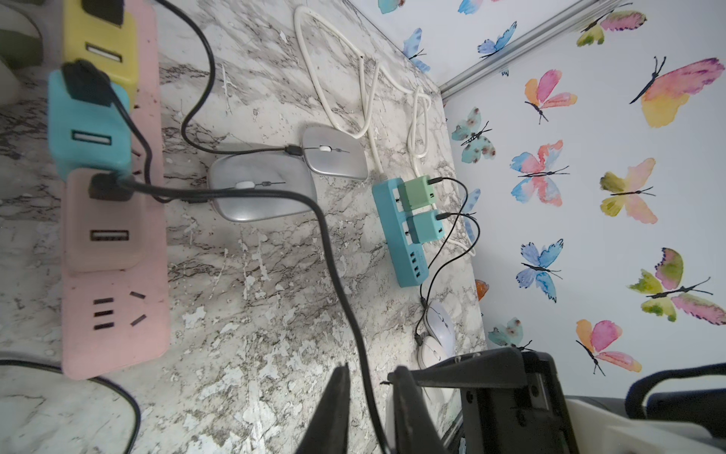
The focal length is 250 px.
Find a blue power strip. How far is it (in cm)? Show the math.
Pixel: (407, 251)
Edges: (386, 181), (416, 285)
Size in pixels = √((416 - 386)² + (285 - 181)²) = 108 px
Real size ≈ 15.7 cm
Depth = focal length × real size / size in pixels = 250 × 15.7 / 108 = 36.3 cm
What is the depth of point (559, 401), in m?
0.14
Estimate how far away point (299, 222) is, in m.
0.28
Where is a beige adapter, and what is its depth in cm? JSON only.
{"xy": [104, 224], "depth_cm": 11.5}
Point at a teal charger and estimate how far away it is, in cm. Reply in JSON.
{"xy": [89, 133], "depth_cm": 11.5}
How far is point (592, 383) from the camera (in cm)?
58.2
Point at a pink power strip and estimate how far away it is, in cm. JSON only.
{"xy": [109, 341], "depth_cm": 14.1}
